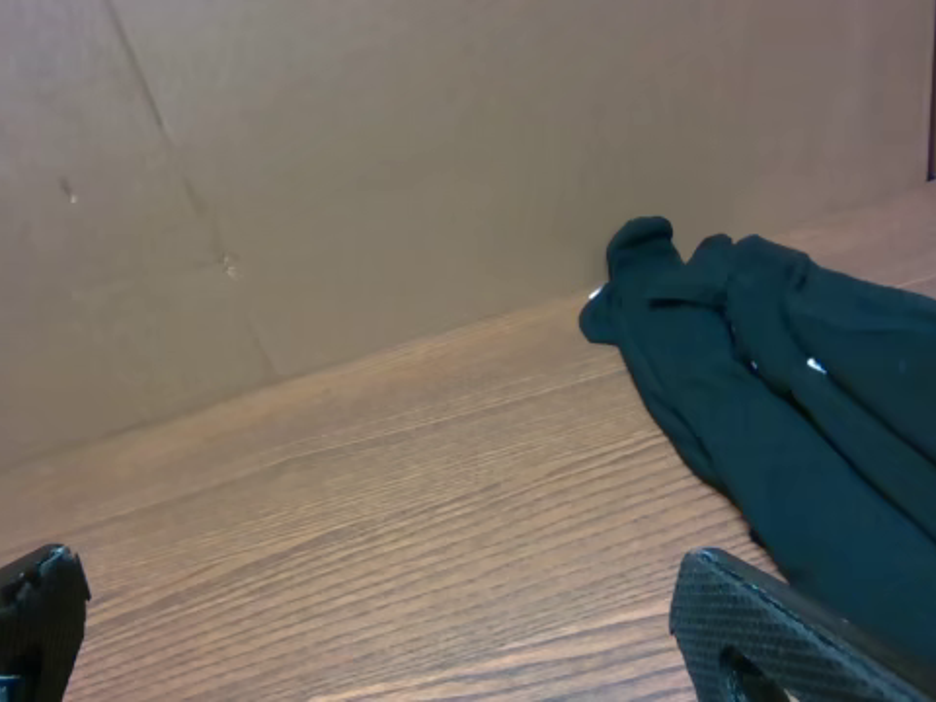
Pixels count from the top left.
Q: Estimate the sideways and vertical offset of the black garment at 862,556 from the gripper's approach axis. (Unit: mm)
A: Right by 201 millimeters, down by 117 millimeters.
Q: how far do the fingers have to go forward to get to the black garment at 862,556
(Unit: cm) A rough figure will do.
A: Approximately 13 centimeters.
